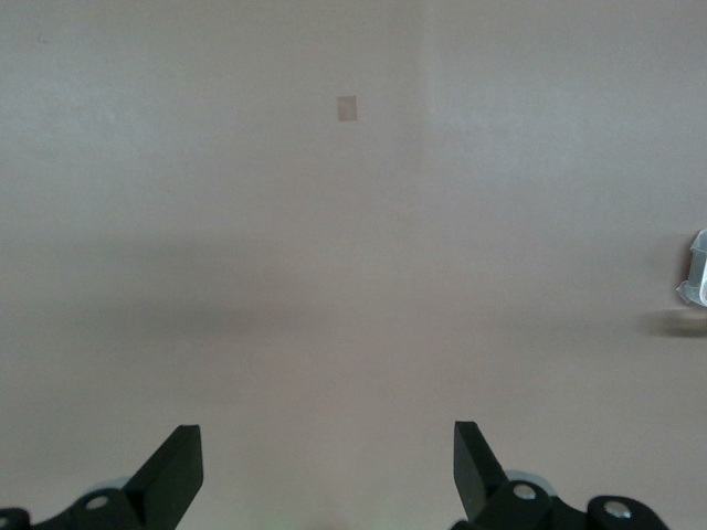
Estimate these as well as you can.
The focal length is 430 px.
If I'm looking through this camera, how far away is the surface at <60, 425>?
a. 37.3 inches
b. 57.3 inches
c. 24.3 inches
c.
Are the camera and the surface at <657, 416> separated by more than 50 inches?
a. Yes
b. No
b.
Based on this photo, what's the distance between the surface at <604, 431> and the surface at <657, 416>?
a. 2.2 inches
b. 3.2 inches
b.
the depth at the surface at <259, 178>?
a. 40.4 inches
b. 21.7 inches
b.
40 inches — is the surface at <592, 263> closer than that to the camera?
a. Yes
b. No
a.
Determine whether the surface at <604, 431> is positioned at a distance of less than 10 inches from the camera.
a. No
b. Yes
a.
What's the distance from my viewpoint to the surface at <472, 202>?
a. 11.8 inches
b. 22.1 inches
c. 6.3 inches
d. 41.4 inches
b.
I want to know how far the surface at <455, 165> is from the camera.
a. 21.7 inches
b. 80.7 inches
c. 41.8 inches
a.
